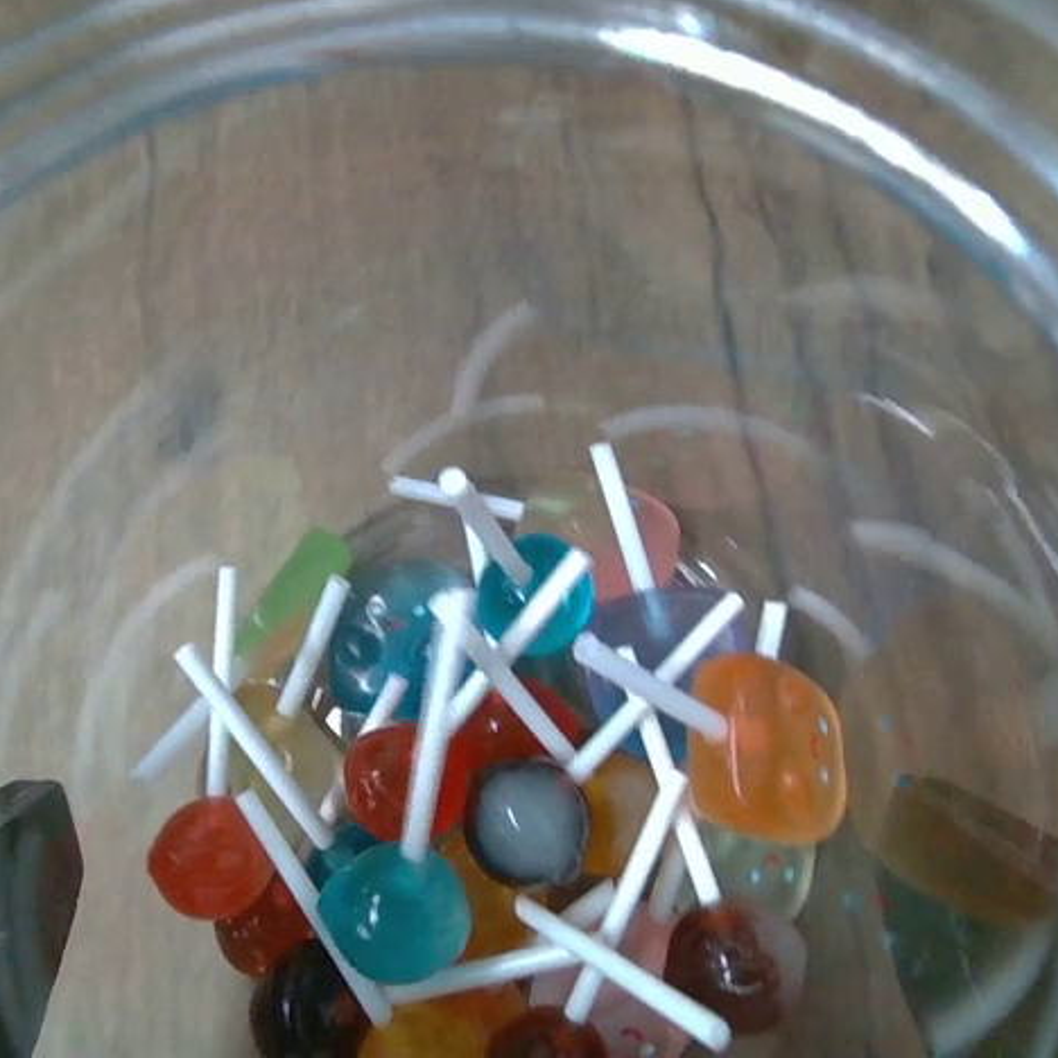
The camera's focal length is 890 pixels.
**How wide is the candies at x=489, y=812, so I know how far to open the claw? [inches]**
0.5 inches

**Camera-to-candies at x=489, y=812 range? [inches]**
3.9 inches

